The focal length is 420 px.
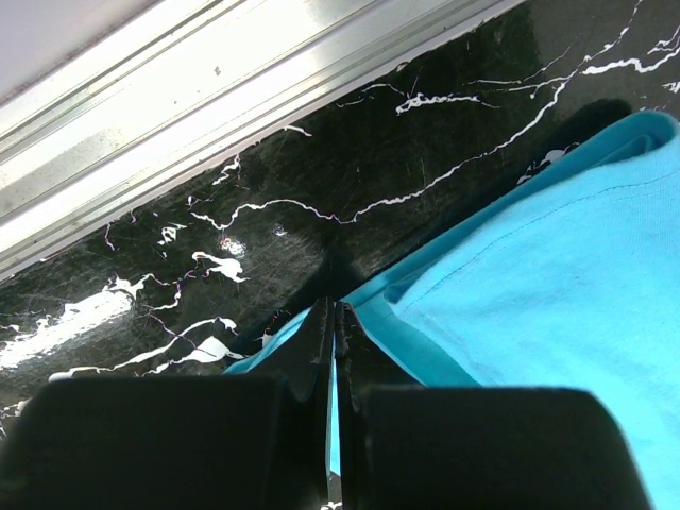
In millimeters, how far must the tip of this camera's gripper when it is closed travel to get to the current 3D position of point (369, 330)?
38

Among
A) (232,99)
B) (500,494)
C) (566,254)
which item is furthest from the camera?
(566,254)

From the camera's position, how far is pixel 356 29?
0.128m

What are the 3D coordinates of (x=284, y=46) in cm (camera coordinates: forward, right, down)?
(13.0, -1.8, -6.7)

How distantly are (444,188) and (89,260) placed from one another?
0.474 ft

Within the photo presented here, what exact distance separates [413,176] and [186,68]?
0.085 meters

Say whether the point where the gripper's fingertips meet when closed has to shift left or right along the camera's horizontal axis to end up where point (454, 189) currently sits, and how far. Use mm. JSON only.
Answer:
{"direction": "right", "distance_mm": 44}

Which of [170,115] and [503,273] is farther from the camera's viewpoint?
[503,273]

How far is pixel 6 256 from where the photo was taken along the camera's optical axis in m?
0.168

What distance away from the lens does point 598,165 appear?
142mm

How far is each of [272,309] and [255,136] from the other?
75 mm

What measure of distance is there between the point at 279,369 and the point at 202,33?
107 mm

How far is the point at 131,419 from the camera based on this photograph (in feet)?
0.105

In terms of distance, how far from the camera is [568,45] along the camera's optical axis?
0.130 m

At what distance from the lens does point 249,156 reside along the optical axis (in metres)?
0.147

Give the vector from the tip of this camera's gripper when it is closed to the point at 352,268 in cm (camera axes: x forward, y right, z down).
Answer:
(2.2, 0.6, -1.5)

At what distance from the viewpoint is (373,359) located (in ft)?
0.306

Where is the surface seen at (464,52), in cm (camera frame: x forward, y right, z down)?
(13.1, 3.9, -6.6)

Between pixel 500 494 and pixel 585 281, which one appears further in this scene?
pixel 585 281

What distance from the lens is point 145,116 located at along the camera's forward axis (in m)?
0.141

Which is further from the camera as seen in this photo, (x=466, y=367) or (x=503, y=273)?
(x=466, y=367)

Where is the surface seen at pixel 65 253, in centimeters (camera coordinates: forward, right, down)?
(16.6, -11.2, -0.2)

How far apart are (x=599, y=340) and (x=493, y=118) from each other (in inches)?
4.56

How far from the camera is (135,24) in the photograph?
4.94 inches

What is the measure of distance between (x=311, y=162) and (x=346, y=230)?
0.099 ft

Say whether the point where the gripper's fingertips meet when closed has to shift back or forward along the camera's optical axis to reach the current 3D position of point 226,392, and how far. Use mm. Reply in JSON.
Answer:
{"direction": "back", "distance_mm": 109}

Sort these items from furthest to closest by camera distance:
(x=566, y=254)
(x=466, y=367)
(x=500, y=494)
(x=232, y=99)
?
(x=466, y=367) > (x=566, y=254) > (x=232, y=99) > (x=500, y=494)
